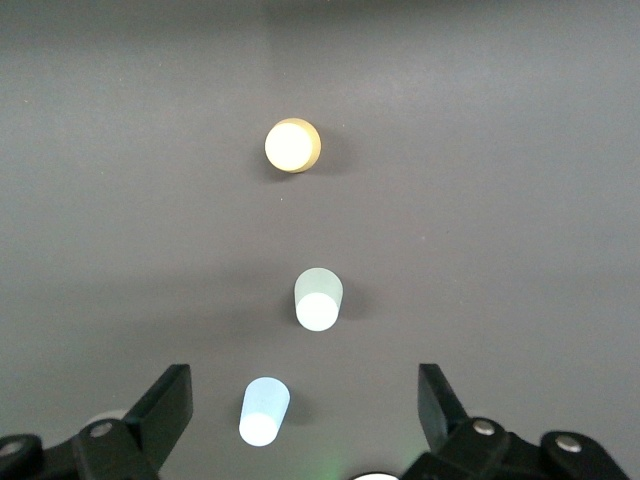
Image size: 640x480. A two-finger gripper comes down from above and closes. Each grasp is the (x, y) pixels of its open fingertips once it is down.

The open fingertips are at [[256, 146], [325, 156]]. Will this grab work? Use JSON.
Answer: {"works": true}

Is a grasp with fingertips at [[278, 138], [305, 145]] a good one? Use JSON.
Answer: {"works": false, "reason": "too_narrow"}

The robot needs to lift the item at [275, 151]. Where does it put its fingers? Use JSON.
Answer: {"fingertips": [[289, 115], [293, 178]]}

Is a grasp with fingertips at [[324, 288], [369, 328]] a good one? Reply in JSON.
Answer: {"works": false, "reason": "finger_hits_object"}

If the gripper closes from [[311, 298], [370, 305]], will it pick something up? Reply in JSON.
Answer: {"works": false, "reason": "finger_hits_object"}

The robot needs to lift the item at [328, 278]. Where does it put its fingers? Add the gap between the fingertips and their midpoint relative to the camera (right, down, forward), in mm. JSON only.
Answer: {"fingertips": [[289, 300], [345, 302]], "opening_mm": 79, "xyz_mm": [-7, 83, 541]}

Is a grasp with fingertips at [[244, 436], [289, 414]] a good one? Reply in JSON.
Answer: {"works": true}

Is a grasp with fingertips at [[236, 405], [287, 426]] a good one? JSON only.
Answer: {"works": true}

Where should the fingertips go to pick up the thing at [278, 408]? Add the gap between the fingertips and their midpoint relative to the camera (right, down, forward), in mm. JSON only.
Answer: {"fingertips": [[235, 410], [287, 421]], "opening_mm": 81, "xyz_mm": [-93, 267, 589]}

